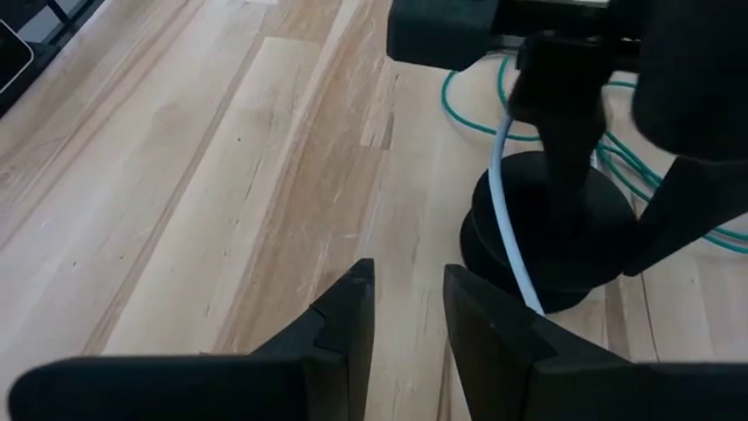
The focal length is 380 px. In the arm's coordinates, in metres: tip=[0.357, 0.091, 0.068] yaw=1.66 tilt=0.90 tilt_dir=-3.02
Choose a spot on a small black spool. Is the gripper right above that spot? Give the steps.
Small black spool: pixel (575, 262)
Where the gripper would land: (407, 335)
Offset right in the picture: about 0.067 m
Offset up in the picture: about 0.019 m
Picture right, in the arm's axes = (cos(yaw), sin(yaw)) = (cos(1.66), sin(1.66)) = (-0.089, 0.996)
Picture up, in the arm's axes = (-sin(yaw), cos(yaw)) = (-0.996, -0.089)
Move = offset right * picture right + offset up * picture up = 0.067 * (-0.089, 0.996) + 0.019 * (-0.996, -0.089) = (-0.025, 0.065) m
Goal = tip + move = (0.357, 0.091) + (-0.025, 0.065) = (0.332, 0.156) m
Distance to move = sqrt((-0.025)^2 + 0.065^2) = 0.070 m
Lined up (within 0.02 m)? 0.070 >= 0.02, so no
